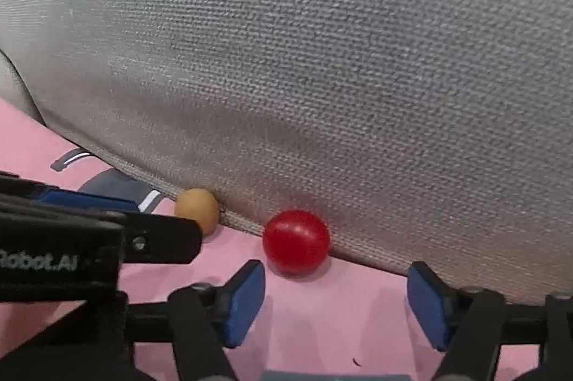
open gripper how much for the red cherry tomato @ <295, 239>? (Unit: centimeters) approximately 3.0 cm
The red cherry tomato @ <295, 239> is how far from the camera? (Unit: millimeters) approximately 174 mm
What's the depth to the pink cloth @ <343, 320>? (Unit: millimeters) approximately 156 mm
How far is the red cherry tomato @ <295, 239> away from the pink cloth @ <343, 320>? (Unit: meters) approximately 0.041 m
